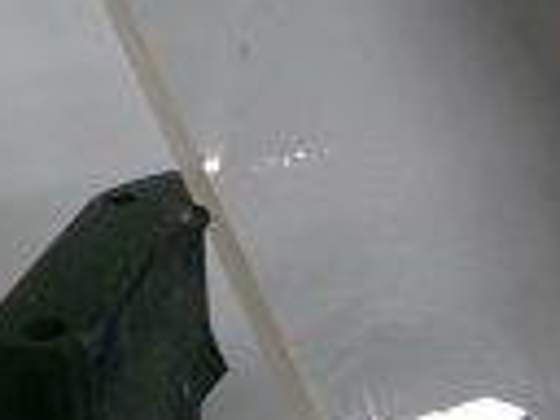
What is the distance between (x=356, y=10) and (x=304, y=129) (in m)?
0.03

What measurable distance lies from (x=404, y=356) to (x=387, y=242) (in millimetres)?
18

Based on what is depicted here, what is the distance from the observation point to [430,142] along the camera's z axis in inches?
6.11

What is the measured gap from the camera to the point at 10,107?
0.13 meters

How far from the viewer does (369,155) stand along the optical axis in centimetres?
14.9

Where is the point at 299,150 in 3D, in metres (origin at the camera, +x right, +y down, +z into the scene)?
(0.003, -0.009, 0.145)

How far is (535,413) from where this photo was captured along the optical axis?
5.51 inches

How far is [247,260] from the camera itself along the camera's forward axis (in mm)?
132

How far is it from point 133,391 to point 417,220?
0.252ft

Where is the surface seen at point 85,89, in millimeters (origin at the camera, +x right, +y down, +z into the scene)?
(-26, -16, 136)

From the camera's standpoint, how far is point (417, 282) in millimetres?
142

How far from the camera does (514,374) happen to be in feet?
0.46

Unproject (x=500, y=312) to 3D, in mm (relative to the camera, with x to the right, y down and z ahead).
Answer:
(35, 16, 146)

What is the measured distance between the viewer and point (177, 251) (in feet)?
0.30

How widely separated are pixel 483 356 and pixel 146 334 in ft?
0.24

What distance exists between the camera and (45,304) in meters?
0.07

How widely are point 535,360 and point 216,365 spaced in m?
0.05
